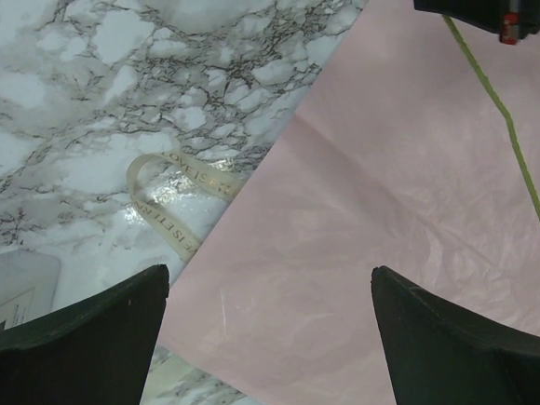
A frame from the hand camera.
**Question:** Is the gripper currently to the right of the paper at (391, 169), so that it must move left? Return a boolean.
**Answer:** False

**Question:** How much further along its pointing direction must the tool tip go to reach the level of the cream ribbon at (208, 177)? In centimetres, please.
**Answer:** 18.7 cm along the approach axis.

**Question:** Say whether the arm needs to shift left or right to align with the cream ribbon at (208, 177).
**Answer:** From what I can see, left.

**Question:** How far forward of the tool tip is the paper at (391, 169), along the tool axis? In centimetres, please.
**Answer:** 21.4 cm from the fingertips.

